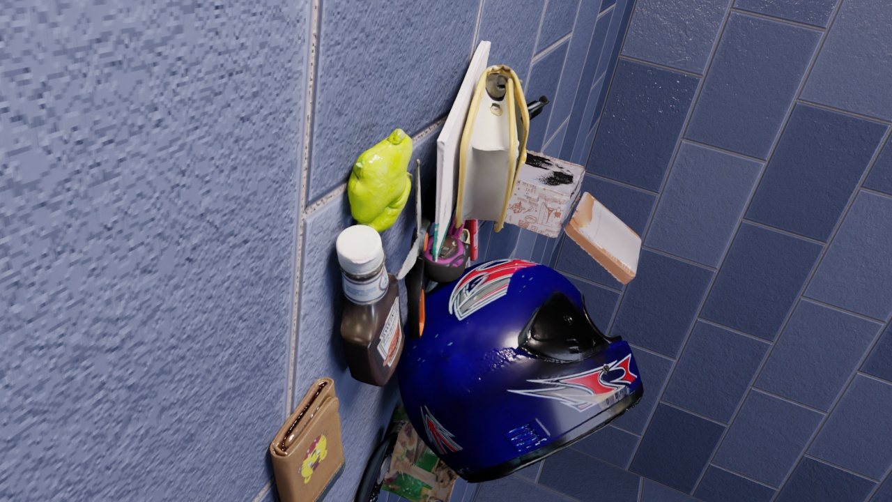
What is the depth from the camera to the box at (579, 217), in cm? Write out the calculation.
Edges: (516, 180), (640, 245)
Actual span across the view ≈ 22.8 cm
Span in the image = √((640 - 516)² + (245 - 180)²) = 140 px
Focal length ≈ 640 px
Distance from the camera = focal length × actual span / span in the image = 640 × 22.8 / 140 = 104.2 cm
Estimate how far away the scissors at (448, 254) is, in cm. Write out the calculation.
Edges: (448, 224), (447, 283)
Actual span across the view ≈ 7.8 cm
Span in the image = √((448 - 447)² + (283 - 224)²) = 59 px
Distance from the camera = focal length × actual span / span in the image = 640 × 7.8 / 59 = 84.6 cm
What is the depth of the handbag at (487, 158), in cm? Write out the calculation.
Edges: (504, 64), (484, 220)
Actual span across the view ≈ 17.3 cm
Span in the image = √((504 - 484)² + (220 - 64)²) = 157 px
Distance from the camera = focal length × actual span / span in the image = 640 × 17.3 / 157 = 70.5 cm
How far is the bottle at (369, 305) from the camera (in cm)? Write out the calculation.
Edges: (366, 225), (374, 386)
Actual span across the view ≈ 14.4 cm
Span in the image = √((374 - 366)² + (386 - 225)²) = 161 px
Distance from the camera = focal length × actual span / span in the image = 640 × 14.4 / 161 = 57.2 cm
